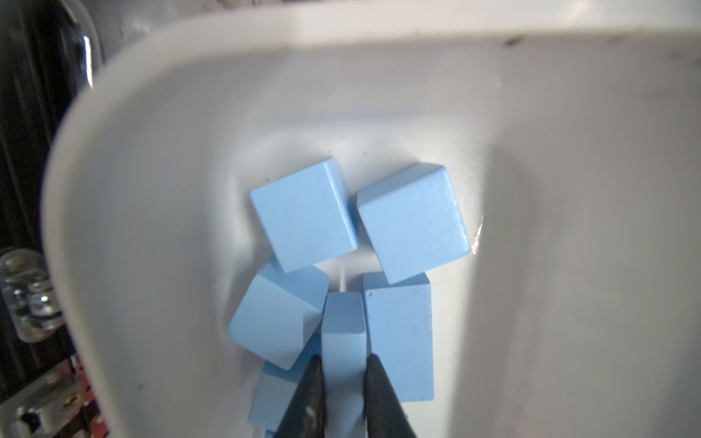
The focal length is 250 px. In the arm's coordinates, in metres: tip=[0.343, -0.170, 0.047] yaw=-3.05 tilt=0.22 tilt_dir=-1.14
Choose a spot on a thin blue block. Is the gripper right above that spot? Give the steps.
Thin blue block: pixel (343, 319)
Where the gripper would land: (346, 364)
Error right in the picture ≈ -0.001 m
Error up in the picture ≈ 0.022 m
Picture right, in the arm's axes = (cos(yaw), sin(yaw)) = (cos(-3.05), sin(-3.05)) = (-0.996, -0.091)
Picture up, in the arm's axes = (-sin(yaw), cos(yaw)) = (0.091, -0.996)
Move = error right × picture right + error up × picture up = -0.001 × (-0.996, -0.091) + 0.022 × (0.091, -0.996) = (0.003, -0.022) m
New position = tip + move = (0.343, -0.170) + (0.003, -0.022) = (0.346, -0.192) m
Length of the move = √(0.003² + (-0.022)²) = 0.022 m
Lined up (within 0.02 m)? 0.022 ≥ 0.02, so no
